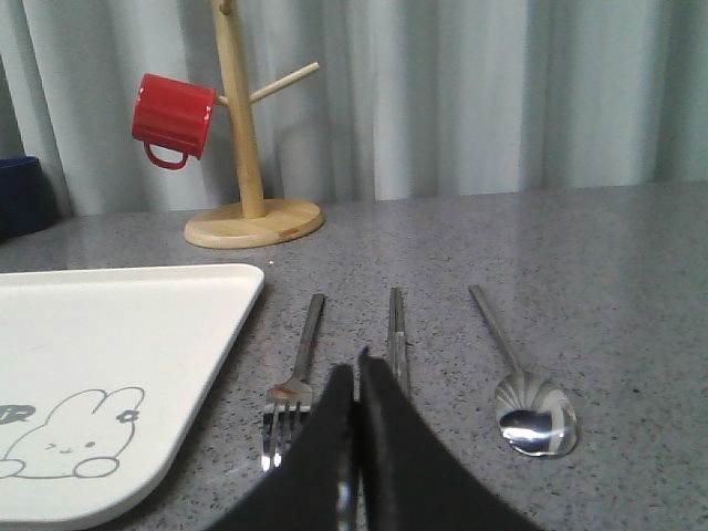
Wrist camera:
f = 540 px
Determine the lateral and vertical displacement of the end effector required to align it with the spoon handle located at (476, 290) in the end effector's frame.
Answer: 89 millimetres to the right, then 98 millimetres down
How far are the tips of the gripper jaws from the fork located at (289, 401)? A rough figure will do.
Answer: 161 millimetres
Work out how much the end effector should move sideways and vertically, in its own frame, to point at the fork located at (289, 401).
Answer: 34 millimetres to the left, then 92 millimetres down
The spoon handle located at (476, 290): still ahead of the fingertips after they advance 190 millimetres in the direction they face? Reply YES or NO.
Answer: YES
